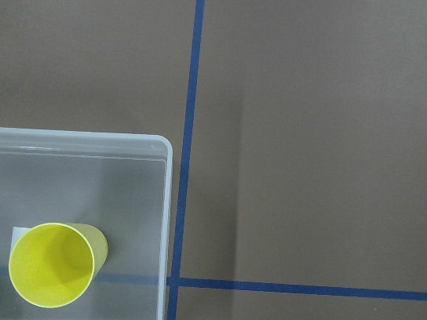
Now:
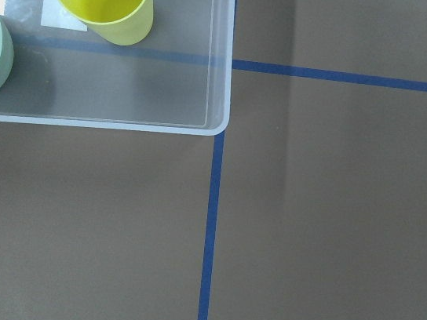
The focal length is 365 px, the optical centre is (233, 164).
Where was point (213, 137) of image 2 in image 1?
out of view
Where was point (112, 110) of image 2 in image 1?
out of view
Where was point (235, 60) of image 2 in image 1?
[182, 279]
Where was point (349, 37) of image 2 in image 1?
[286, 251]
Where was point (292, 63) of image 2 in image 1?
[234, 278]
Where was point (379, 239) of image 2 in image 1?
out of view
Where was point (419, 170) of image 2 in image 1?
out of view
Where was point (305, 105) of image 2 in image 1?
[246, 316]
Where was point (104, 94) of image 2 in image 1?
[64, 317]
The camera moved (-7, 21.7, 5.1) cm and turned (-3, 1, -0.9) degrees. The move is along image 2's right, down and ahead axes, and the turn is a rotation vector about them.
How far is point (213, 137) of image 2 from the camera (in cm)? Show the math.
Match in image 1: out of view, so can't triangulate
Depth ≈ 37.4 cm
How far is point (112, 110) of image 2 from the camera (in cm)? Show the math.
Match in image 1: out of view, so can't triangulate
Depth ≈ 36.5 cm
